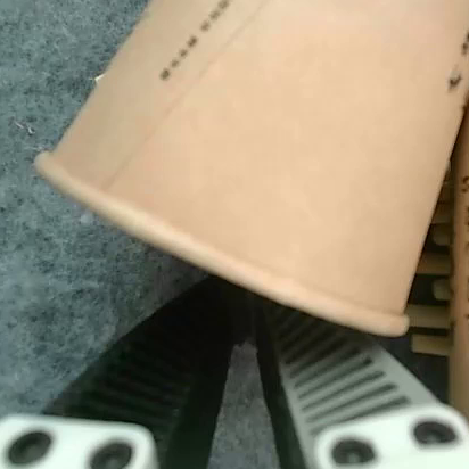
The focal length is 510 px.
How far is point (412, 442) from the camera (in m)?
0.07
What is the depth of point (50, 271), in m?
0.14
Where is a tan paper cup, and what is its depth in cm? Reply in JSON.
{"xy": [266, 130], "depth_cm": 7.1}
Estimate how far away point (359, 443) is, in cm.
6.8
